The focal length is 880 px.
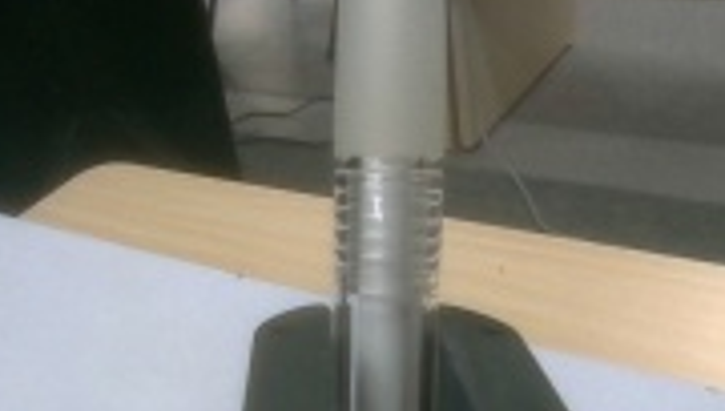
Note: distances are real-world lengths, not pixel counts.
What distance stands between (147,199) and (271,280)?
127 mm

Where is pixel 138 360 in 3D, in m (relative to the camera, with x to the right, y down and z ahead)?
(-0.092, 0.064, 0.351)

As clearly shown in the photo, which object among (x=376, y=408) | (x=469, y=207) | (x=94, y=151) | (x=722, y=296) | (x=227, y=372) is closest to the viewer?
(x=376, y=408)

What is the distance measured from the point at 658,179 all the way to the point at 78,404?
1.576 meters

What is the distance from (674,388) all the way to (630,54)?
2.065m

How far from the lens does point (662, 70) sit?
214.9cm

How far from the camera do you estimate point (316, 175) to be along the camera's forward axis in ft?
6.398

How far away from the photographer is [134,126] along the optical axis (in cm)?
103.9

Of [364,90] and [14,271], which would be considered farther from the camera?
[14,271]

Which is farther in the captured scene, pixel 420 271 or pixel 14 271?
pixel 14 271

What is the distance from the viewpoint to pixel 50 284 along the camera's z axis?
41.0 cm

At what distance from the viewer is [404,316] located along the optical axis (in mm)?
91

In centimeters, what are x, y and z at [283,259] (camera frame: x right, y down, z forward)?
(-3.9, 2.7, 43.4)

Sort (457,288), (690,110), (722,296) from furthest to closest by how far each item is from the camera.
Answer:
(690,110)
(457,288)
(722,296)

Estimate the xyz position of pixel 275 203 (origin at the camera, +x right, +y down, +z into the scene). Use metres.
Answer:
(-0.048, 0.000, 0.486)

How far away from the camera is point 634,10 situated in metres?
2.463

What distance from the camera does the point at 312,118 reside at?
7.164 feet

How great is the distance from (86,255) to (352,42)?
1.174ft

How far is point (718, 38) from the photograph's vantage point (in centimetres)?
224.4

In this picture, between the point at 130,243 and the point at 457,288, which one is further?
the point at 130,243

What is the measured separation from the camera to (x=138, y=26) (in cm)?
104.3

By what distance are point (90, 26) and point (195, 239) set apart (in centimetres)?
58.8

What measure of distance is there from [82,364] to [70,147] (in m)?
0.635
